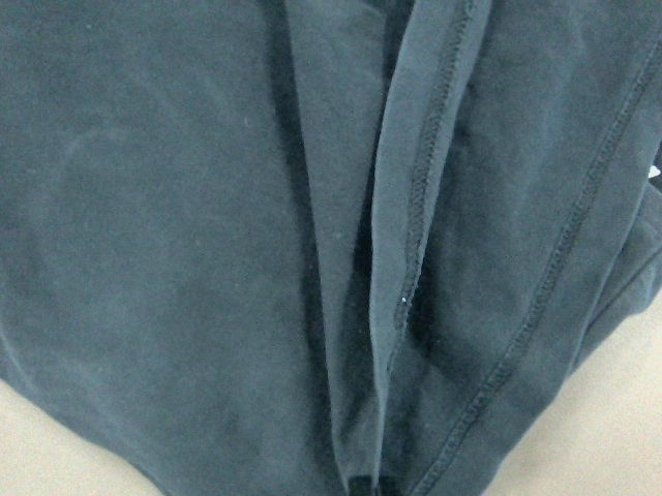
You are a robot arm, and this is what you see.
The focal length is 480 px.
Q: How far into the scene is the spot at (511, 305), counting from the camera in centimetres? Roughly is fine.
A: Looking through the camera, the spot at (511, 305) is about 17 cm away.
Q: What's the distance to the spot at (189, 84) from the camera position in centimetres? Roughly is fine.
A: Seen from the camera, the spot at (189, 84) lies at a depth of 18 cm.
Q: Quick one: depth of the spot at (81, 37) in centimetres? Roughly is fine.
A: In this image, the depth of the spot at (81, 37) is roughly 18 cm.
